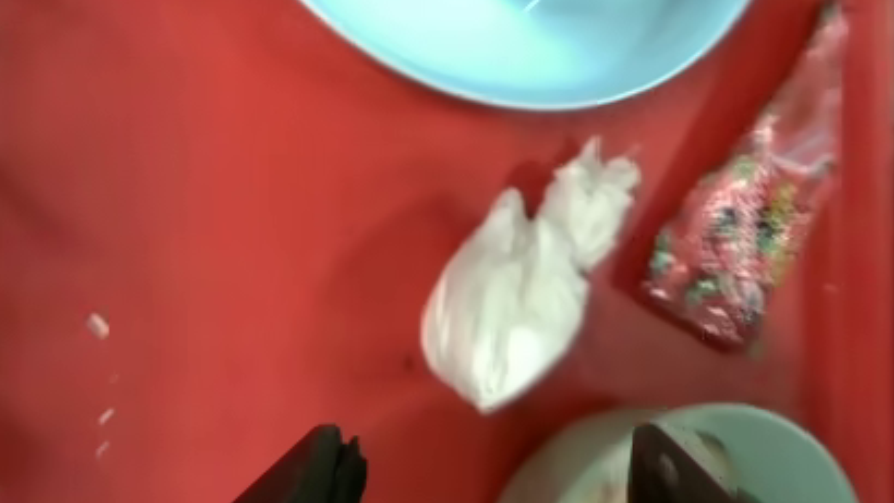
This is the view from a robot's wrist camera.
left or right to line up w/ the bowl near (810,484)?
right
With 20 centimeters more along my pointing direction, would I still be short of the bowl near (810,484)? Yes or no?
no
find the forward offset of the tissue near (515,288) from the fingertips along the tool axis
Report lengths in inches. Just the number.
3.2
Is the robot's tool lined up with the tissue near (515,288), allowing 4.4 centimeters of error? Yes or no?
yes
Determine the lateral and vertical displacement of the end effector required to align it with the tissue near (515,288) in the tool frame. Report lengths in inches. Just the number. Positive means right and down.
(0.2, 1.0)
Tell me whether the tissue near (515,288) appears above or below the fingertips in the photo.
above
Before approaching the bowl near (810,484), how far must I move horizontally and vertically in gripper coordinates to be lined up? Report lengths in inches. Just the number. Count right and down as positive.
(3.5, 3.2)
